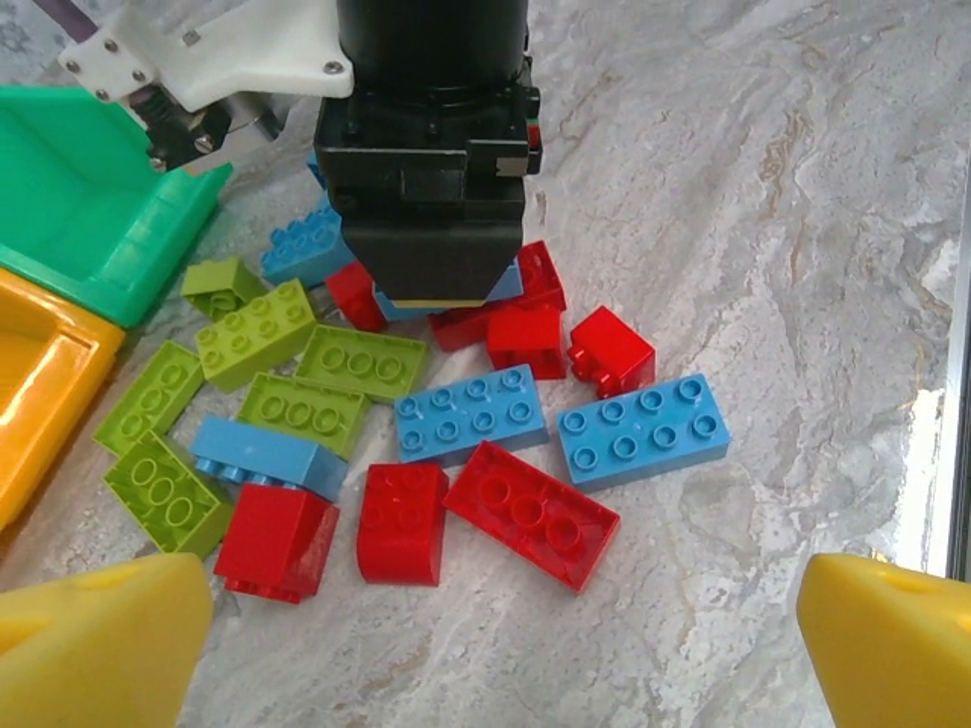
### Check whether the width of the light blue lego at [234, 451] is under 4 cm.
yes

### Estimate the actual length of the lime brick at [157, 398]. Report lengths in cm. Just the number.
6.4

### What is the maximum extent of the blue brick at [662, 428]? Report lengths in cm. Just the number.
6.3

